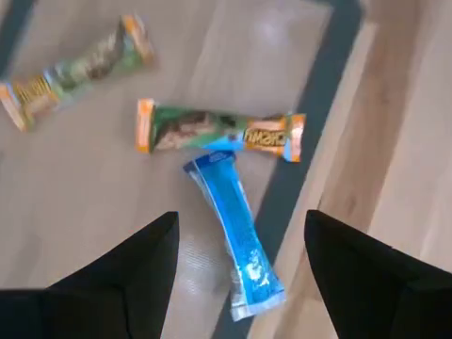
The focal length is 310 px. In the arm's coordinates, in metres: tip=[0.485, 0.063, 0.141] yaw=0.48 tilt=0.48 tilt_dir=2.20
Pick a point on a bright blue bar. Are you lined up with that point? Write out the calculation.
Bright blue bar: at (236, 232)
Going straight down, the gripper lands at: (239, 214)
Offset right in the picture ≈ -0.002 m
Offset up in the picture ≈ -0.013 m
Picture right, in the arm's axes = (cos(yaw), sin(yaw)) = (cos(0.48), sin(0.48)) = (0.887, 0.462)
Picture up, in the arm's axes = (-sin(yaw), cos(yaw)) = (-0.462, 0.887)
Move = offset right × picture right + offset up × picture up = -0.002 × (0.887, 0.462) + (-0.013) × (-0.462, 0.887) = (0.004, -0.012) m
New position = tip + move = (0.485, 0.063) + (0.004, -0.012) = (0.489, 0.051) m
Distance to move = √(0.004² + (-0.012)²) = 0.013 m
Lined up (within 0.02 m)? 0.013 < 0.02, so yes
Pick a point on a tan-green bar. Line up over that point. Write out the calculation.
Tan-green bar: at (218, 131)
Going straight down, the gripper lands at: (239, 214)
Offset right in the picture ≈ -0.016 m
Offset up in the picture ≈ 0.064 m
Picture right, in the arm's axes = (cos(yaw), sin(yaw)) = (cos(0.48), sin(0.48)) = (0.887, 0.462)
Picture up, in the arm's axes = (-sin(yaw), cos(yaw)) = (-0.462, 0.887)
Move = offset right × picture right + offset up × picture up = -0.016 × (0.887, 0.462) + 0.064 × (-0.462, 0.887) = (-0.044, 0.049) m
New position = tip + move = (0.485, 0.063) + (-0.044, 0.049) = (0.441, 0.112) m
Distance to move = √((-0.044)² + 0.049²) = 0.066 m
Lined up to begin with (within 0.02 m)? 0.066 ≥ 0.02, so no
